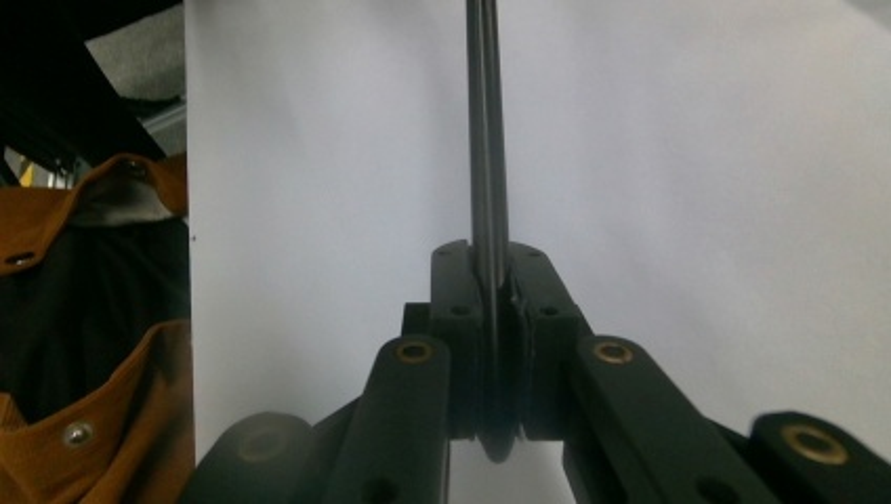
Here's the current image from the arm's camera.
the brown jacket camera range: 20 centimetres
